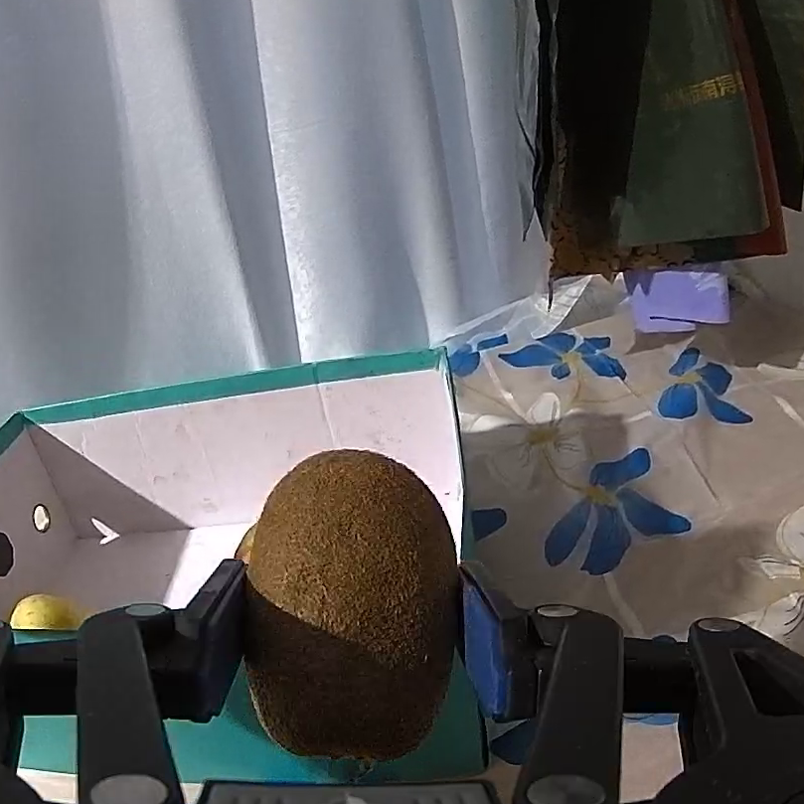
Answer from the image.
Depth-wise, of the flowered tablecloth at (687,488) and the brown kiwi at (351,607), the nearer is the brown kiwi.
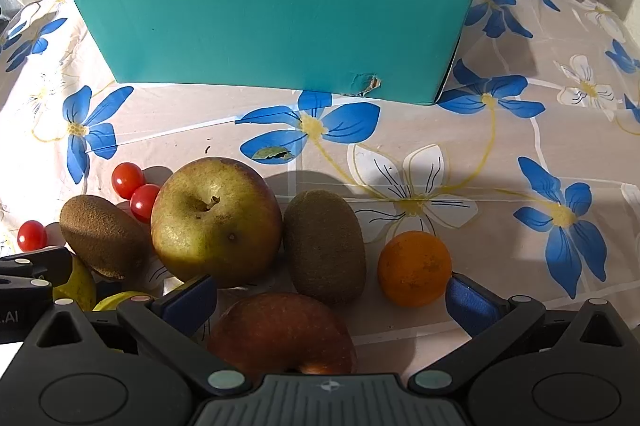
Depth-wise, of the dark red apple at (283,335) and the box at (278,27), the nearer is the dark red apple.
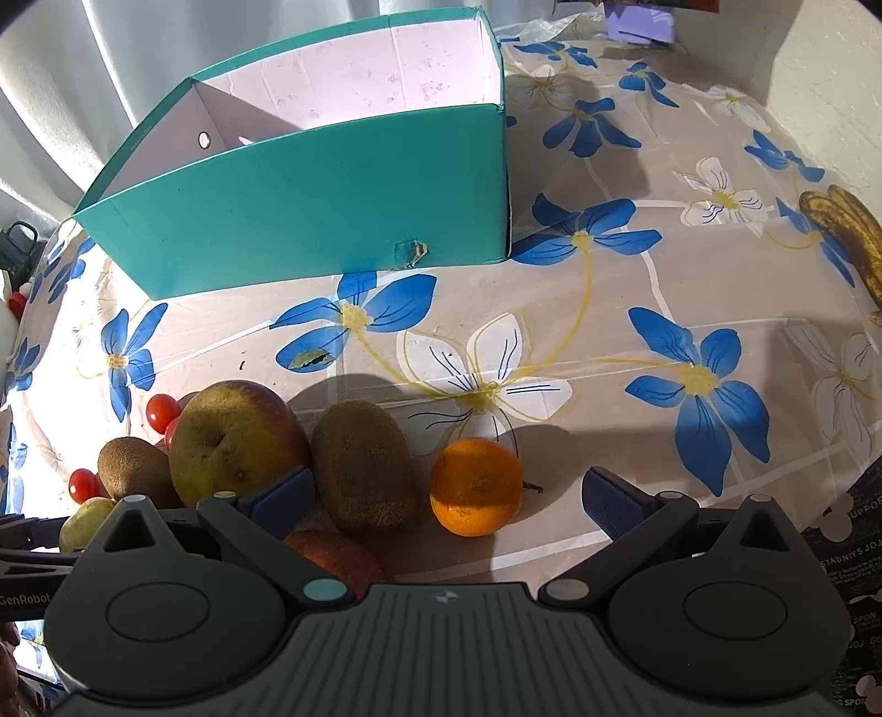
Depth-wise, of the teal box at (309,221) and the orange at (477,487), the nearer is the orange.
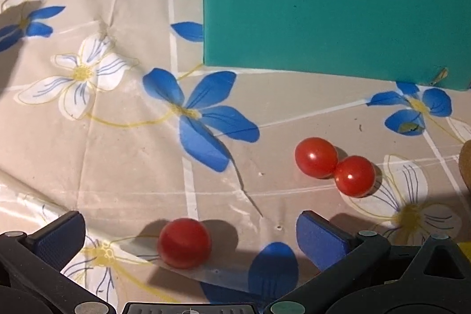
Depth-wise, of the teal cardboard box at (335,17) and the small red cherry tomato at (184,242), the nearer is the small red cherry tomato.
